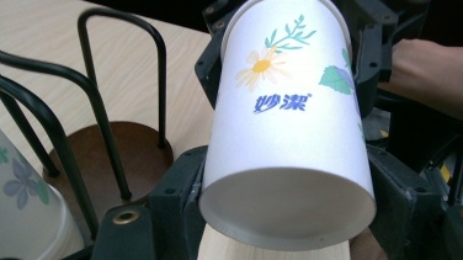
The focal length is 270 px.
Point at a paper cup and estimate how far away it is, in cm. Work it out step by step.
Pixel: (287, 200)
Opposite edges: (213, 125), (361, 125)
Span in the image = 361 - 213 = 148 px
Actual span ≈ 4.0 cm
Distance = focal length × actual span / span in the image = 270 × 4.0 / 148 = 7.3 cm
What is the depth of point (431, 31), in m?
0.405
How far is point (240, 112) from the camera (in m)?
0.069
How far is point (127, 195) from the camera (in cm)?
21.7
